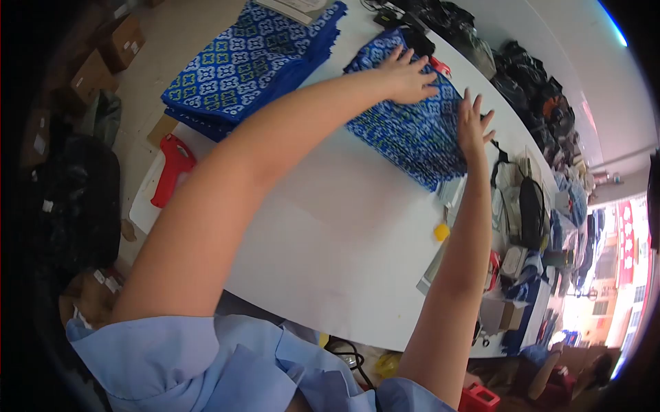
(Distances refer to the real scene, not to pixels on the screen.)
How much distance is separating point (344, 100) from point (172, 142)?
315 millimetres

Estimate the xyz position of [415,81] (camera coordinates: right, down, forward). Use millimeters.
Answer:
(114, -181, 269)

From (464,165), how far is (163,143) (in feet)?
1.84

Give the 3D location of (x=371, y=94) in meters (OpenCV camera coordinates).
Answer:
(0.037, -0.126, 0.226)

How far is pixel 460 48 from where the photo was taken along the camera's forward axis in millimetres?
1167

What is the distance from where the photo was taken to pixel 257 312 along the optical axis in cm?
32.6

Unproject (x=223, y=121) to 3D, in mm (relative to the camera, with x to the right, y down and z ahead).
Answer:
(-133, -91, 205)

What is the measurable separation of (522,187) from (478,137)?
0.46 metres

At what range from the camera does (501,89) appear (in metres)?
1.44

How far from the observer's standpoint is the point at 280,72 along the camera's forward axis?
0.808ft

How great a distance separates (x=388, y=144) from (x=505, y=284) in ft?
2.01

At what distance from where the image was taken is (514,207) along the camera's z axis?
0.52 m

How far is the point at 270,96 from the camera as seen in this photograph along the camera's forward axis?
25.1 centimetres

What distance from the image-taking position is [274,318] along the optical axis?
337 millimetres

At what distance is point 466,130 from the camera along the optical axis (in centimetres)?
30.1

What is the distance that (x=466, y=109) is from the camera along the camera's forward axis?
310mm
